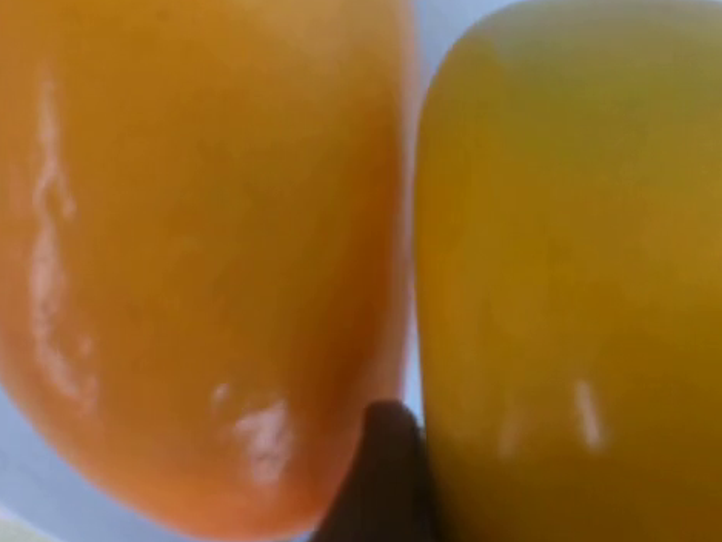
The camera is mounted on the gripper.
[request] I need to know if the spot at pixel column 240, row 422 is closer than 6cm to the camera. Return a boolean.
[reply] false
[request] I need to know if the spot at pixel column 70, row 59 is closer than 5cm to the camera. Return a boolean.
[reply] false
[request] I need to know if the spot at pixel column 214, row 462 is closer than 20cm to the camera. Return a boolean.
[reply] true
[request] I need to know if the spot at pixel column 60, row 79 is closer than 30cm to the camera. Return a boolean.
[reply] true
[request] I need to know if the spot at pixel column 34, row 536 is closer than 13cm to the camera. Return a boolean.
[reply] false
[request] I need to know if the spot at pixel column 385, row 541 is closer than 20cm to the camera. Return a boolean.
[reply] true
